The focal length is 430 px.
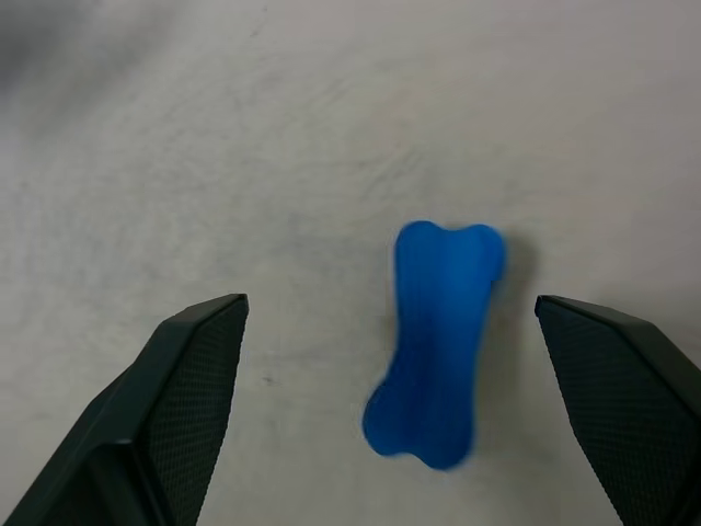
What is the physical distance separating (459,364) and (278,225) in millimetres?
85

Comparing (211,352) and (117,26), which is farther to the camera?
(117,26)

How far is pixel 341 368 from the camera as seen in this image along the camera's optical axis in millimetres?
142

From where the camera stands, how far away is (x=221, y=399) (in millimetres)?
83

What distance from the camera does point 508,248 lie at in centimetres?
13.8

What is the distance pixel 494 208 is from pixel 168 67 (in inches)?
6.31

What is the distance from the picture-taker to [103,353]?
0.17m

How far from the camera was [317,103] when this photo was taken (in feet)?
0.57

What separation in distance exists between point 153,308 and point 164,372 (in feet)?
0.39

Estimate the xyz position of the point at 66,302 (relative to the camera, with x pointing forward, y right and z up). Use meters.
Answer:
(0.183, -0.119, -0.017)

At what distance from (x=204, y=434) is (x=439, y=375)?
7.0cm

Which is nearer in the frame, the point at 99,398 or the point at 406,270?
the point at 99,398

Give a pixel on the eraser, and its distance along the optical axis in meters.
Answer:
(436, 341), 0.126 meters

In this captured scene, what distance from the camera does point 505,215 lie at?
0.463 ft

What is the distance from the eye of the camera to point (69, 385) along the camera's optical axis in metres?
0.17

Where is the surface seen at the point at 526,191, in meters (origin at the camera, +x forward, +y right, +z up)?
(0.142, 0.060, 0.024)

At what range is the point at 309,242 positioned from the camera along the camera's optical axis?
161mm

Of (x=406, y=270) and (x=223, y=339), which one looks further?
(x=406, y=270)
